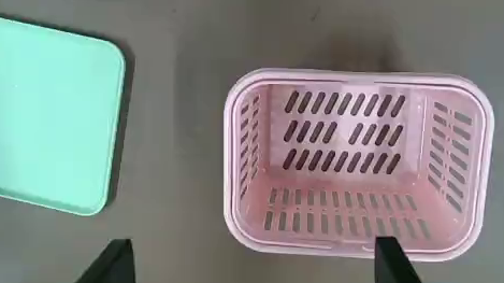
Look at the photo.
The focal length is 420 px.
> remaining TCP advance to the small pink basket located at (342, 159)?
0.426 meters.
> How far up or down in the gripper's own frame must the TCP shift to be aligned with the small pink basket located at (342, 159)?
The gripper should go 0.087 meters down.
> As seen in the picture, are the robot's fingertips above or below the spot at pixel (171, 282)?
The robot's fingertips appear above the spot at pixel (171, 282) in the picture.
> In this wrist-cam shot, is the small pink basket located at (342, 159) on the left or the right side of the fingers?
The small pink basket located at (342, 159)? right.
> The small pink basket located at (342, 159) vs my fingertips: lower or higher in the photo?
In the photo, the small pink basket located at (342, 159) appears higher than the fingertips.
